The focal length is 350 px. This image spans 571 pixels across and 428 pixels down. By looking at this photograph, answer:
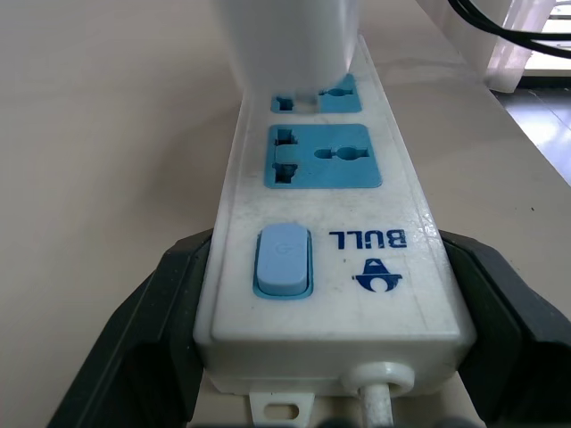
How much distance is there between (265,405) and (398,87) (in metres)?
0.187

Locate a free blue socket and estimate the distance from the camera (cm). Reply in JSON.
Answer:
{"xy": [323, 156], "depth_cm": 11.5}

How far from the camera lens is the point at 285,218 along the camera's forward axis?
91 millimetres

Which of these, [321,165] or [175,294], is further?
[321,165]

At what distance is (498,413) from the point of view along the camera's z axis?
67mm

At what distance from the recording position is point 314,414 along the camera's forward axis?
91 mm

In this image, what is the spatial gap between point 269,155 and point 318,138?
0.71 inches

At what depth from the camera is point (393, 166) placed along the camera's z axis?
0.106 m

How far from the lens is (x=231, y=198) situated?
3.85 inches

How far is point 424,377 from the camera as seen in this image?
0.079 meters

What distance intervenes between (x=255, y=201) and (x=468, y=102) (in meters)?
0.160

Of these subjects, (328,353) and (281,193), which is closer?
(328,353)

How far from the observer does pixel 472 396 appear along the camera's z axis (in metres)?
0.072

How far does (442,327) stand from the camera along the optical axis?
0.069m

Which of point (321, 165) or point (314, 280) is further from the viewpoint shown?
point (321, 165)

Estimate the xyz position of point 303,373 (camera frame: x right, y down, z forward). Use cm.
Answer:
(0.4, 3.5, 7.8)

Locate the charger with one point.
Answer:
(290,40)

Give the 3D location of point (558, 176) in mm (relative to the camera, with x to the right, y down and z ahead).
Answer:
(116, -16, 149)
